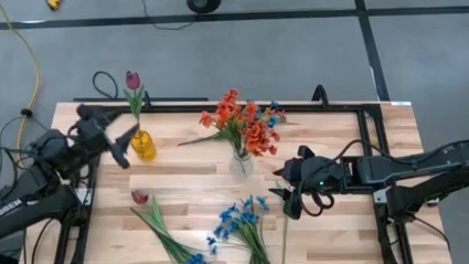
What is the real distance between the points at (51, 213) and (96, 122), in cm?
26.7
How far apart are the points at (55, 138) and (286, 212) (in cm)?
53.4
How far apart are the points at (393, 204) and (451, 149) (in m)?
0.260
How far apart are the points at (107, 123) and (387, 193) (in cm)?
75.2
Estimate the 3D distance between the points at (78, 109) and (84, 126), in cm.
9.2
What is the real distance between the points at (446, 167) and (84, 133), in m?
0.749
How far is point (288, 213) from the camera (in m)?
0.820
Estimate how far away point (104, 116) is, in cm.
85.0
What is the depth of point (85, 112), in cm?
83.8
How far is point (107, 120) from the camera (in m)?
0.866
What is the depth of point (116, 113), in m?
0.863
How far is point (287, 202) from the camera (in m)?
0.827
